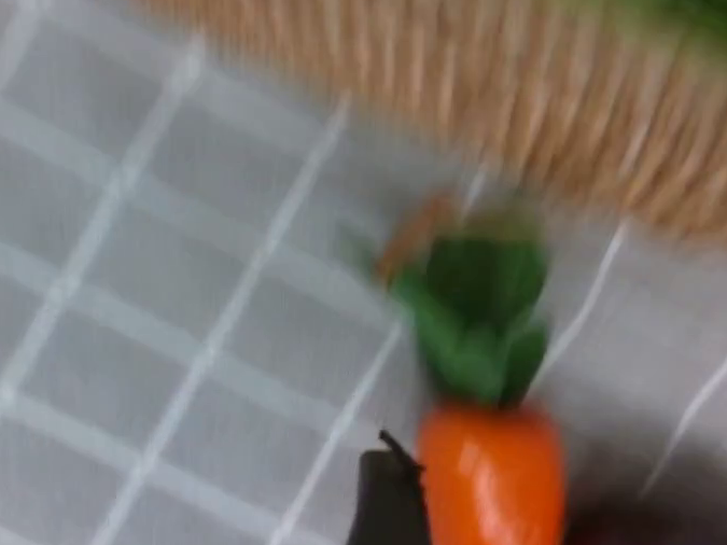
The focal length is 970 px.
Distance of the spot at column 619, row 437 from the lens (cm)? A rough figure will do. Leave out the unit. 32
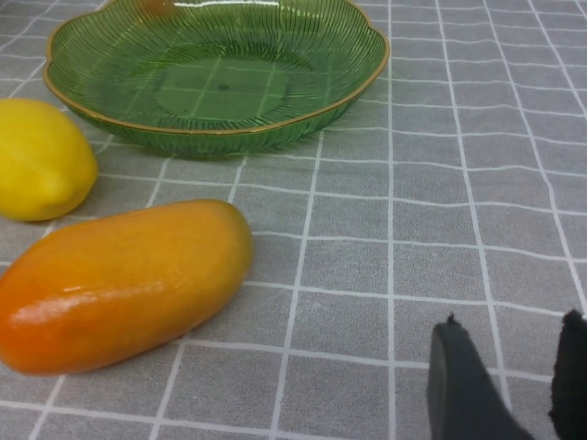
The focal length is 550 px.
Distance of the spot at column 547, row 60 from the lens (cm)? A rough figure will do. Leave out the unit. 48
